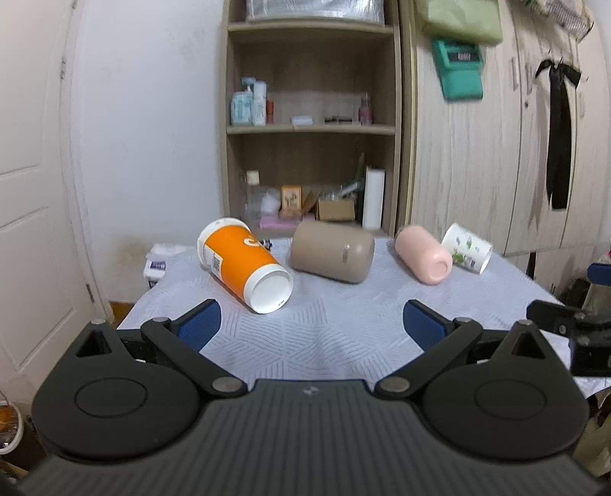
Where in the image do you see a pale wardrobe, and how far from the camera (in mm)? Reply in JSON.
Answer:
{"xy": [477, 152], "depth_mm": 676}

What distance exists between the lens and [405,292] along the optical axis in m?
0.36

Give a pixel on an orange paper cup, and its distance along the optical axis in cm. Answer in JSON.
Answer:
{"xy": [244, 264], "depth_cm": 31.9}

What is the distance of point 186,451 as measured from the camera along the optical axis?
0.122 ft

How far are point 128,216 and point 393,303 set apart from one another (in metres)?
1.21

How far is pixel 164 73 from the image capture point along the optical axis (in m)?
0.92

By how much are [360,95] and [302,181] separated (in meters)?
0.38

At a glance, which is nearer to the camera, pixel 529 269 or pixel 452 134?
pixel 452 134

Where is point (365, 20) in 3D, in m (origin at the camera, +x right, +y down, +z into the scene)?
(0.151, -0.581, 0.593)

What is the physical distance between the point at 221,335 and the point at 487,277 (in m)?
0.40

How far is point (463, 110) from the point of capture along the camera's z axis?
0.64 m

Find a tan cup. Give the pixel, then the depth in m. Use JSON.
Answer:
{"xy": [331, 251], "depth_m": 0.371}

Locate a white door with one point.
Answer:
[34, 190]

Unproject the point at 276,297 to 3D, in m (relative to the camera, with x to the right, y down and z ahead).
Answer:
(-0.038, 0.072, 0.329)

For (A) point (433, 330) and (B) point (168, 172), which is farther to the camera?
(B) point (168, 172)

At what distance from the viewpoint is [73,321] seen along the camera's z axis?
95.2 cm

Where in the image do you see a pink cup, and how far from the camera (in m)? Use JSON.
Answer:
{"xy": [422, 253], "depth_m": 0.379}

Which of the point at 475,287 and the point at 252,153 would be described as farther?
the point at 252,153

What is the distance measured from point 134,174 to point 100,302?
2.355 feet

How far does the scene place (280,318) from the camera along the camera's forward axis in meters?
0.32

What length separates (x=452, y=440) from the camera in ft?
0.13

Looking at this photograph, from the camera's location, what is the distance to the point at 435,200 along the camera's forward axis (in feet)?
2.37

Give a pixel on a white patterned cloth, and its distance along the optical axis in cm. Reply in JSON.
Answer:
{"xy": [325, 336], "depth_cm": 28.4}
